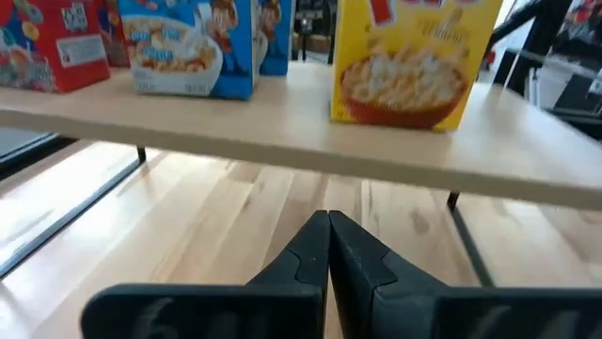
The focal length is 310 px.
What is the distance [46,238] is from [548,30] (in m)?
0.795

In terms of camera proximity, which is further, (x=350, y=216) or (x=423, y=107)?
(x=350, y=216)

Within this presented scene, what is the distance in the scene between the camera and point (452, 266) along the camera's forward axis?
29.3 cm

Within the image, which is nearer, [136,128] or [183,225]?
[136,128]

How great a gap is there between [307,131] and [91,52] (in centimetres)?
15.1

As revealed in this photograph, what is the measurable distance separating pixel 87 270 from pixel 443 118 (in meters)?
0.293

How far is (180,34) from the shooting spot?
0.168 m

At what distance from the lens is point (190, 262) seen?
269mm

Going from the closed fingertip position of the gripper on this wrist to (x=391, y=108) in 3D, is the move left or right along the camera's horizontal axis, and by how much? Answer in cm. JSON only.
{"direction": "right", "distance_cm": 3.7}

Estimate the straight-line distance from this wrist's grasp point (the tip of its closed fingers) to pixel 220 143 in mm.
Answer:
69

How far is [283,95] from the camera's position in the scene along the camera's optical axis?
208mm

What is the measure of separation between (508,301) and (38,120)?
20.2cm

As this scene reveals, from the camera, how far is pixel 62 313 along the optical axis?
0.219m

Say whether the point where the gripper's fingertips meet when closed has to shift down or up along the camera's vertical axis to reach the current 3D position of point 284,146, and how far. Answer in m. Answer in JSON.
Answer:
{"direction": "up", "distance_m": 0.031}

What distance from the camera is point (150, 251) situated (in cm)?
27.6

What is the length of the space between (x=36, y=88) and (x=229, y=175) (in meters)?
0.236

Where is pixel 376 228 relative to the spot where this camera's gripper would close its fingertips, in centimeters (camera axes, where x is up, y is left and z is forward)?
(-4.2, -7.0, 22.4)

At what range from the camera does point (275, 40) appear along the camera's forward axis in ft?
0.774

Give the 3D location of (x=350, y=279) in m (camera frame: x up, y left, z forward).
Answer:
(-0.026, -0.011, 0.073)

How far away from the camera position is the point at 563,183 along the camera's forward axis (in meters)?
0.134

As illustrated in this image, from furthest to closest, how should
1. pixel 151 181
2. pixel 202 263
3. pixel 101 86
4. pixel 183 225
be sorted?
pixel 151 181
pixel 183 225
pixel 202 263
pixel 101 86

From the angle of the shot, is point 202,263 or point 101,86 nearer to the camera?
point 101,86

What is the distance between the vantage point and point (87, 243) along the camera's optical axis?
10.87 inches

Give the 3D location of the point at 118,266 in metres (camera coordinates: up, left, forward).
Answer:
(-0.080, 0.159, 0.258)

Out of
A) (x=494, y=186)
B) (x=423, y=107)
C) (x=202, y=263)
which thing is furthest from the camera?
(x=202, y=263)

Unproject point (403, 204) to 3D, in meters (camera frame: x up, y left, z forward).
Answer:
(-0.040, -0.123, 0.375)

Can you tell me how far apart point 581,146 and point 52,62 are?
0.312 meters
